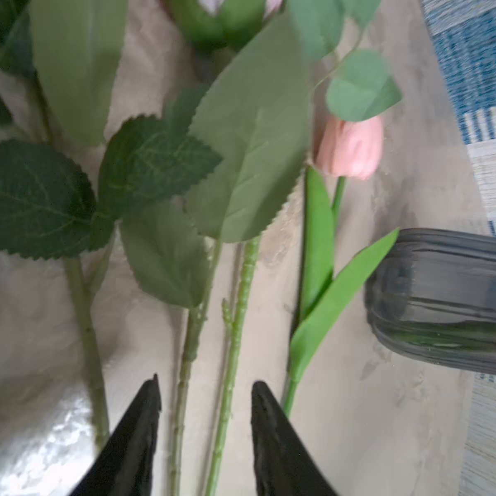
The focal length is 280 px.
**Question:** How would the gripper need to translate, in its own coordinates, for its tips to touch the short pink tulip seen at (351,148) (cm)? Reply in plain English.
**Answer:** 7.8 cm right, 6.2 cm up and 9.5 cm forward from the fingertips.

